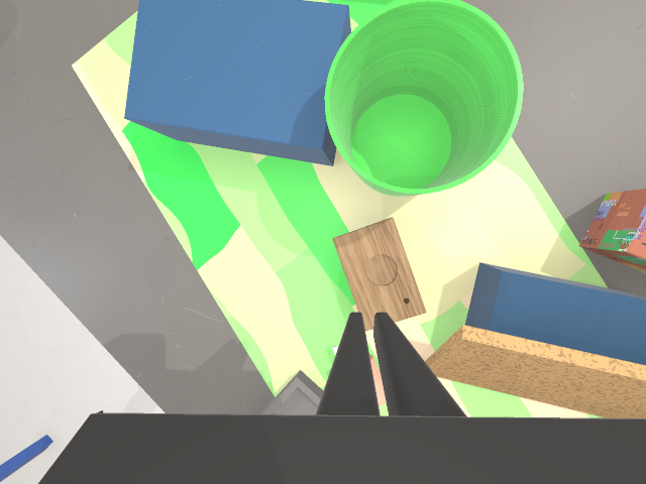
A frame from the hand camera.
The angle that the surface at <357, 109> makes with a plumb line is 4°.
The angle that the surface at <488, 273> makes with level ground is 90°.
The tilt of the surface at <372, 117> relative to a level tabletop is 0°.
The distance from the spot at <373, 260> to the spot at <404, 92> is 12.7 cm.
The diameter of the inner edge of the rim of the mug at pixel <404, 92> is 8.6 cm.
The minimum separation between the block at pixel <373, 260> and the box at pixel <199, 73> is 5.4 cm.
